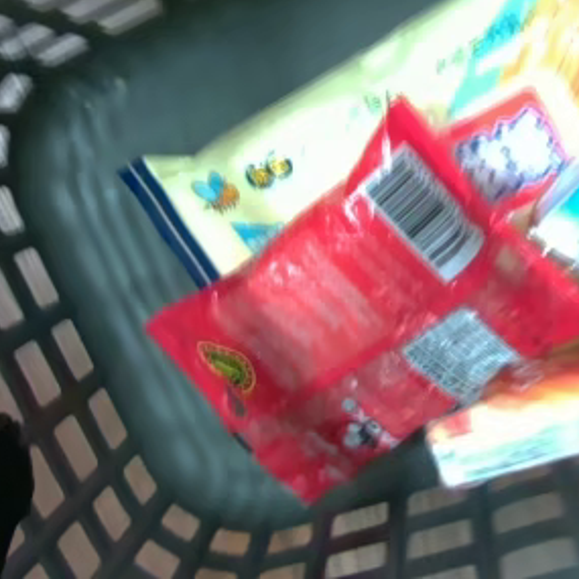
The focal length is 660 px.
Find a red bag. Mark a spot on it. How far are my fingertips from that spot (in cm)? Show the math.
Where the fingertips would meet: at (352, 448), depth ≈ 9.5 cm
Red bag: at (401, 295), depth ≈ 23.1 cm
Ahead = object depth - fingertip depth = 23.1 - 9.5 = 13.6 cm
Right of the fingertips ≈ 1.5 cm
Down from the fingertips ≈ -0.6 cm
Straight-line distance = sqrt(ahead^2 + right^2 + down^2) = sqrt(13.6^2 + 1.5^2 + (-0.6)^2) = 13.7 cm
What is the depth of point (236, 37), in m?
0.28
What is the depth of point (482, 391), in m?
0.24
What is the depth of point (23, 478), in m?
0.10
